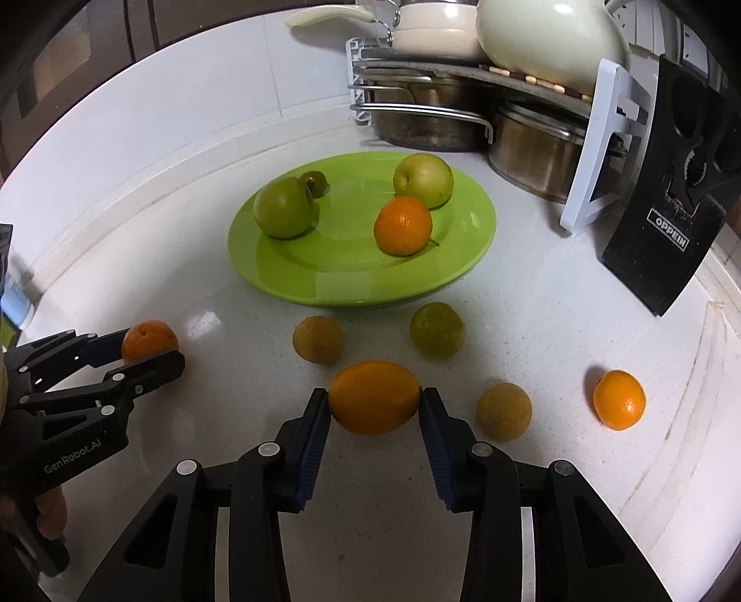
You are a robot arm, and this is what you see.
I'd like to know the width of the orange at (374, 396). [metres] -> That'd be about 0.037 metres.
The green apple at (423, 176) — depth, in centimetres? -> 20.1 centimetres or so.
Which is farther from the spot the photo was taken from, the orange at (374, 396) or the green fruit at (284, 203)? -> the green fruit
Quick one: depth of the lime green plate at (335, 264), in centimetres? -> Looks like 19.6 centimetres.
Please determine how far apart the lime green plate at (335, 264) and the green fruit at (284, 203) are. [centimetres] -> It comes to 6.0 centimetres.
